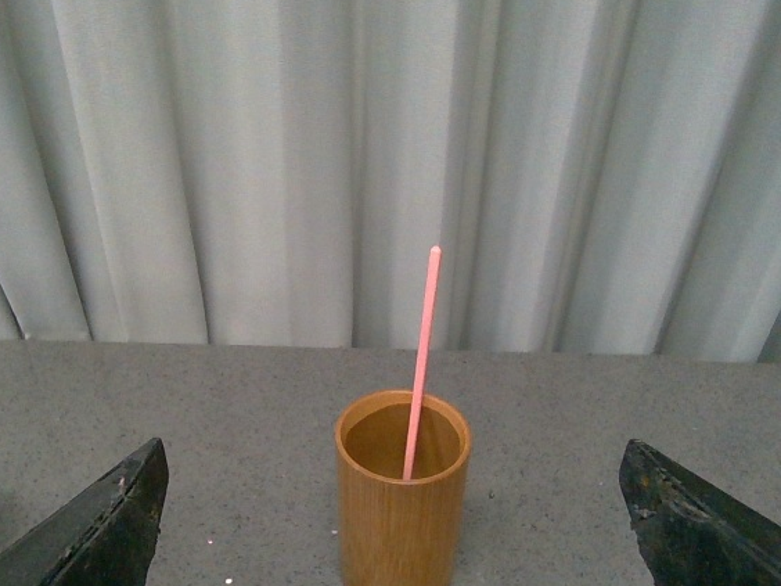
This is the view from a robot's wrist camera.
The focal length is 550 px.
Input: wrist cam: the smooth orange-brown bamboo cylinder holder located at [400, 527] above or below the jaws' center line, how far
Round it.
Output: down by 18 cm
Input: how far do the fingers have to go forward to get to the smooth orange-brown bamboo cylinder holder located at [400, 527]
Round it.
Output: 14 cm
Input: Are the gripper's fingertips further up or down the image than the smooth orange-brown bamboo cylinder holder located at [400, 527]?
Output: up
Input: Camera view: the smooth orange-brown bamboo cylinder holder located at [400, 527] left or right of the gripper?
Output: right
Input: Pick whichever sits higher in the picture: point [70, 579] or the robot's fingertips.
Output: the robot's fingertips
